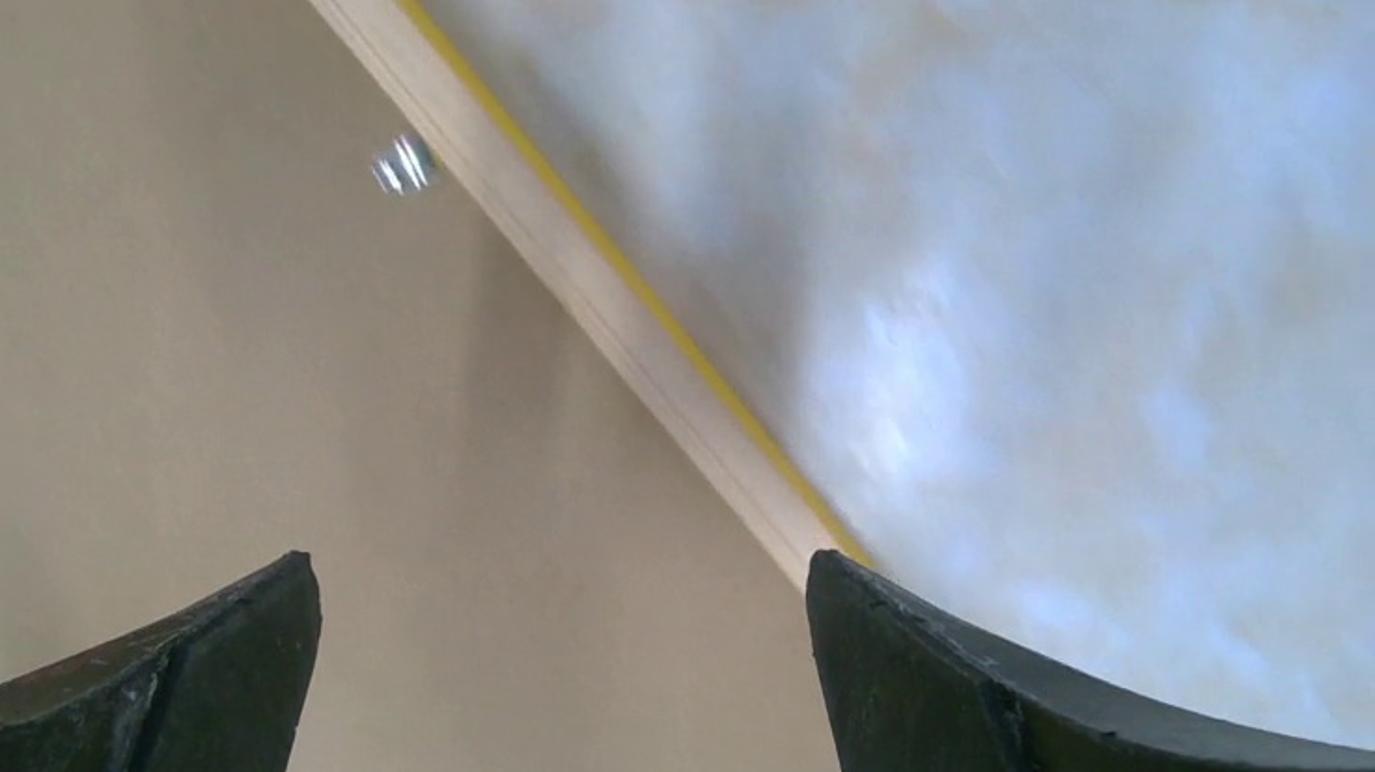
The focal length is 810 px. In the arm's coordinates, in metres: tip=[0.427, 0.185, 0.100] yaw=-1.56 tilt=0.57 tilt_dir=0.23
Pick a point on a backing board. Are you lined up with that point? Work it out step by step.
Backing board: pixel (166, 373)
Going straight down, the gripper lands at: (606, 442)
Gap right in the image: about -0.128 m
Gap up in the image: about 0.015 m
Image right, in the arm's axes = (cos(yaw), sin(yaw)) = (cos(-1.56), sin(-1.56)) = (0.011, -1.000)
Image up, in the arm's axes = (-sin(yaw), cos(yaw)) = (1.000, 0.011)
Move = gap right * image right + gap up * image up = -0.128 * (0.011, -1.000) + 0.015 * (1.000, 0.011) = (0.014, 0.128) m
New position = tip + move = (0.427, 0.185) + (0.014, 0.128) = (0.441, 0.313) m
Distance to move = sqrt(0.014^2 + 0.128^2) = 0.129 m
Lined up (within 0.02 m)? 0.129 >= 0.02, so no
